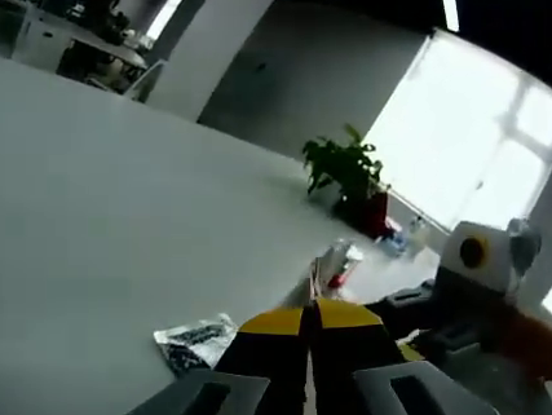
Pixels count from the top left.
From where the picture was taken, the potted plant @ <343, 173> is about 107.3 cm away.
Along the camera's viewing axis, the point at <308, 80> is 287.1 cm out.
The estimated depth of the point at <481, 70> from the camera is 185.7 cm.
The additional distance from the camera to the point at <338, 170>, beyond the point at <242, 238>, is 51.7 cm.
The distance from the camera to the point at <98, 131> comes out to 55.8 cm.
